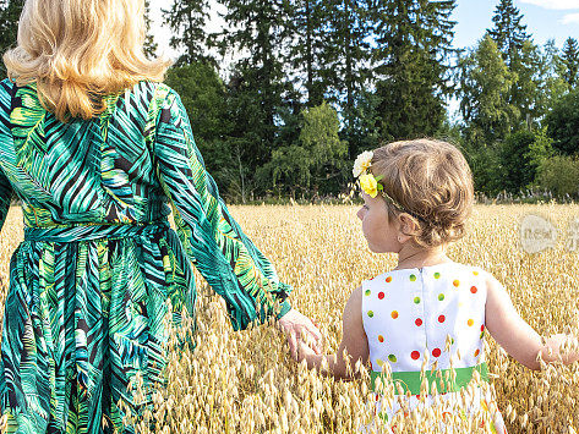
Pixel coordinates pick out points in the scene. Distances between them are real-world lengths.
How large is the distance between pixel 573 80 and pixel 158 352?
80015 millimetres

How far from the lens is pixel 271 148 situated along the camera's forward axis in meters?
36.7

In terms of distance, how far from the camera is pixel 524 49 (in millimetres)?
56699

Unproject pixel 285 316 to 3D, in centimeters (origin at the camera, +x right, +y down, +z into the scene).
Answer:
(-1, 32, 203)

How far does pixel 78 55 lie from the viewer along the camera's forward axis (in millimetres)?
1758

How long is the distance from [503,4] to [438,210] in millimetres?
61101

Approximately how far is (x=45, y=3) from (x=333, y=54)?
36812 mm

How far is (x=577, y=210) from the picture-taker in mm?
11427

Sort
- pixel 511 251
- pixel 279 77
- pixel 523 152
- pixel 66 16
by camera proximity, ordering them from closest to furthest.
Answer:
pixel 66 16
pixel 511 251
pixel 279 77
pixel 523 152

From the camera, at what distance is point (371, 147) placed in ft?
120

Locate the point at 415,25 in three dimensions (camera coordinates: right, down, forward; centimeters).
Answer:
(730, -1109, 3705)

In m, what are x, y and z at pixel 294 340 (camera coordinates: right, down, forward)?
(0.02, 0.38, 1.96)

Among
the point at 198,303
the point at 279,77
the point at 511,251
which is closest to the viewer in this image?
the point at 198,303

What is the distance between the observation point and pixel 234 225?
2035mm

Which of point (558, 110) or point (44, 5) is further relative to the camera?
point (558, 110)

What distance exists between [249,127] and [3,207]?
35144mm

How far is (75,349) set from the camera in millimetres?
1797

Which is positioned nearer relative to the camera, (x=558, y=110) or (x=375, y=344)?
(x=375, y=344)

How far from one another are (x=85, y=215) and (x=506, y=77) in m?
54.2

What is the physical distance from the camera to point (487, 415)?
1461mm

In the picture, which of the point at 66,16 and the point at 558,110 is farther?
the point at 558,110

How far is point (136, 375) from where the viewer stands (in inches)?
65.5

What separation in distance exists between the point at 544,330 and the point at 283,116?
114ft
